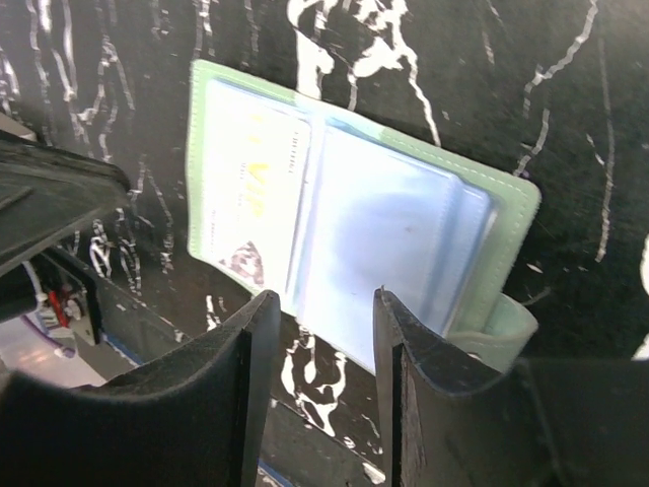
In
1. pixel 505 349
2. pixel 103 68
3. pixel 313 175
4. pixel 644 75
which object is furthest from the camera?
pixel 103 68

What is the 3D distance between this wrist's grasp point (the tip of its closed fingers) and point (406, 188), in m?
0.047

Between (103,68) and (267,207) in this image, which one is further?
(103,68)

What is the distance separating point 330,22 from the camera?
0.162 meters

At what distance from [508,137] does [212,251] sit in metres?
0.159

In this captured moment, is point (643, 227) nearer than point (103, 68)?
Yes

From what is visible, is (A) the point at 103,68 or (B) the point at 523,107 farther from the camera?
(A) the point at 103,68

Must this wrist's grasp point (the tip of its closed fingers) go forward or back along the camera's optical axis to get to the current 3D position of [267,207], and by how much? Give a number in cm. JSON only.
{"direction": "forward", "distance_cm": 5.1}

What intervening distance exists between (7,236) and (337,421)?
6.95 inches

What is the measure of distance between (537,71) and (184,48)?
165mm

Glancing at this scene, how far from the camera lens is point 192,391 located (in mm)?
67

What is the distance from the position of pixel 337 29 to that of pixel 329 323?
0.119 meters

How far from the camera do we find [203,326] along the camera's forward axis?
285 mm

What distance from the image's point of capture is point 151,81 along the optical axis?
24.0 centimetres

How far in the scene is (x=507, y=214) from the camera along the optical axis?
0.134m

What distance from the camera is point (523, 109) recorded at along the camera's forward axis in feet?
0.426

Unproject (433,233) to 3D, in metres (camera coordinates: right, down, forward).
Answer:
(0.037, -0.003, 0.149)

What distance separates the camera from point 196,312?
0.285 meters

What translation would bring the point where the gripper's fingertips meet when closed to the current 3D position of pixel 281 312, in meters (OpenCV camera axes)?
(-0.022, 0.017, 0.081)

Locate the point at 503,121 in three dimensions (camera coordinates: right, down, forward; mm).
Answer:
(56, -38, 134)

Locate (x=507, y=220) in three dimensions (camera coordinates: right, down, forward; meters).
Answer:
(0.057, -0.007, 0.135)

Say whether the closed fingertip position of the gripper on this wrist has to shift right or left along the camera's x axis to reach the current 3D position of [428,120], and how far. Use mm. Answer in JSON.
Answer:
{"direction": "right", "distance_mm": 36}

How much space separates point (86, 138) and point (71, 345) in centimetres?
25.6

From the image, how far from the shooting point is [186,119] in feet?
0.758

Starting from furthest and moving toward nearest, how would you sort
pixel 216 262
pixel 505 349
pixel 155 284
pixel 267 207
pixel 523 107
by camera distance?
pixel 155 284, pixel 216 262, pixel 267 207, pixel 505 349, pixel 523 107

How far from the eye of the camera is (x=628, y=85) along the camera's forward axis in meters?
0.112

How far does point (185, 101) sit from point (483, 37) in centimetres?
15.4
